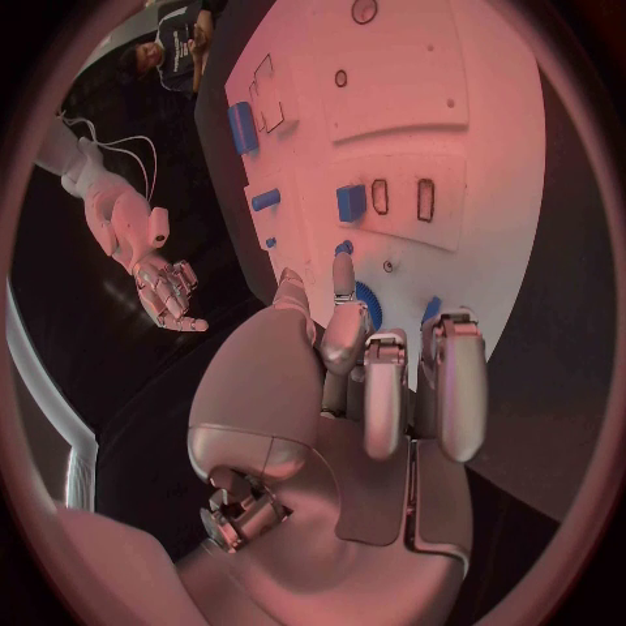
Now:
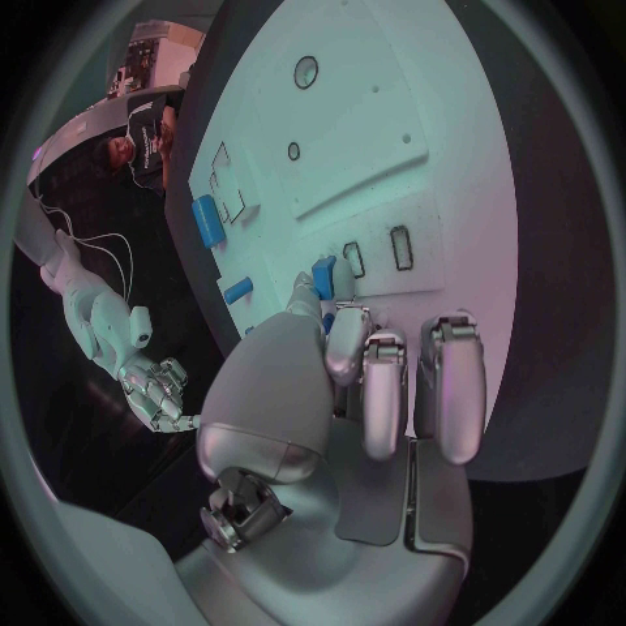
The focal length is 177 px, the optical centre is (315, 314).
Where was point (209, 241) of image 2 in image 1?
[241, 148]
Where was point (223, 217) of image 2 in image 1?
[259, 126]
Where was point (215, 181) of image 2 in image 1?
[255, 90]
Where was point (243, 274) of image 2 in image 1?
[272, 185]
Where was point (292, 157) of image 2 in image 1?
[339, 83]
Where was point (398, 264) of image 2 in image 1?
[419, 213]
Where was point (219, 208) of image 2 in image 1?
[256, 116]
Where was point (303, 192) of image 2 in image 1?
[343, 119]
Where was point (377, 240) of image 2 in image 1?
[405, 185]
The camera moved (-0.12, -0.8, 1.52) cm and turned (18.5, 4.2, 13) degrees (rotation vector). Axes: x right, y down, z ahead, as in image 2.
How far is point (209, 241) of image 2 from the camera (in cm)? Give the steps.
Same point in image 1: (241, 148)
Lens distortion: too large to triangulate
Depth ≈ 21.2 cm
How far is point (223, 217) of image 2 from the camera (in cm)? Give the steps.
Same point in image 1: (259, 126)
Lens distortion: too large to triangulate
Depth ≈ 20.3 cm
